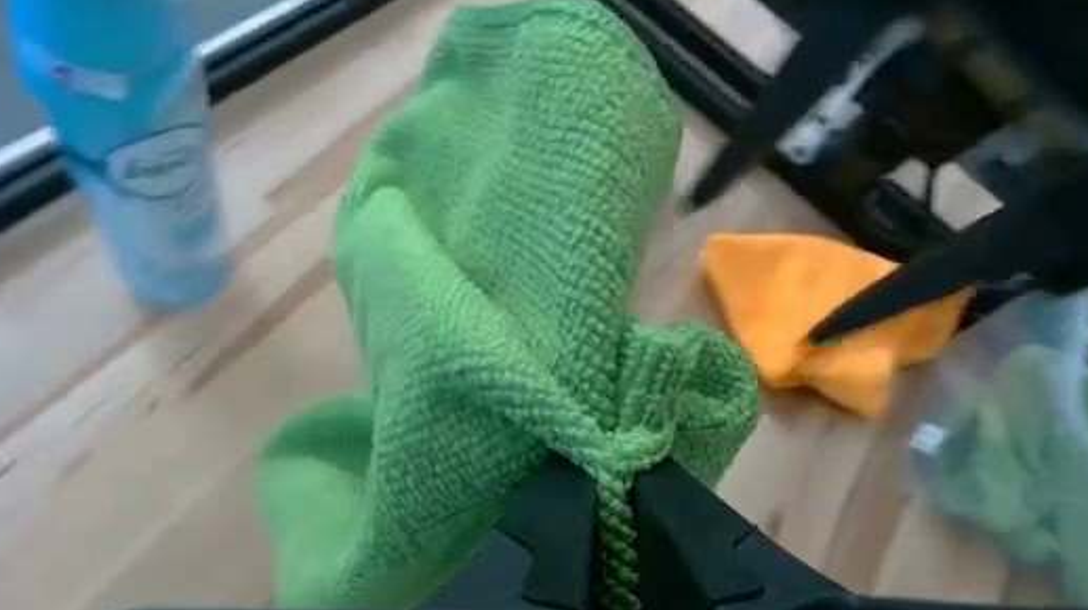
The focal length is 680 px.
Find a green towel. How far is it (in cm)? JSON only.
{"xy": [504, 198], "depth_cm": 12.5}
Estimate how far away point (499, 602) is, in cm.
6.0
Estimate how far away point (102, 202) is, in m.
0.292
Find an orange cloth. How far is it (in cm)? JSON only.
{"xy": [783, 278], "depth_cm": 49.3}
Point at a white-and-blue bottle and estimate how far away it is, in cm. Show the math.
Position in the image: (110, 70)
Opposite edges: (65, 153), (208, 108)
Apparent span = sqrt((208 - 65)^2 + (153 - 108)^2) = 150 px
True span ≈ 5.6 cm
Distance from the camera = focal length * true span / apparent span = 680 * 5.6 / 150 = 25.4 cm
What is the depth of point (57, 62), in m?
0.226
